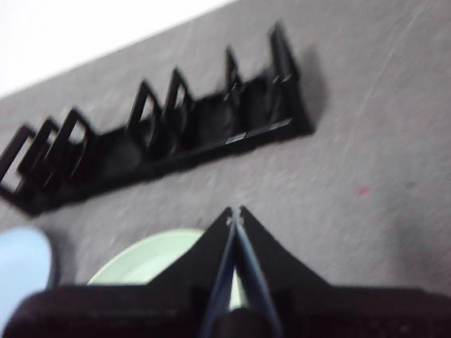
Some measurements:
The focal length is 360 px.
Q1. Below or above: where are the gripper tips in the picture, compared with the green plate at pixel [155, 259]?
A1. Above

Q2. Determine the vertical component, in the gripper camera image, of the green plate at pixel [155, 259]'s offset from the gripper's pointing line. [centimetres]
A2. Down by 14.8 centimetres

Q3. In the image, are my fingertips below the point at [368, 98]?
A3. Yes

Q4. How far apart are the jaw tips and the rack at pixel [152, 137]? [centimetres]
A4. 33.3 centimetres

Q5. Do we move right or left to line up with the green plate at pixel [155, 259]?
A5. Left

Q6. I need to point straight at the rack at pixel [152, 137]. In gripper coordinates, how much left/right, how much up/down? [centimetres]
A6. Left by 10.5 centimetres, down by 7.7 centimetres

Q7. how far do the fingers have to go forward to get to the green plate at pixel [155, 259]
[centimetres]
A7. 16.1 centimetres

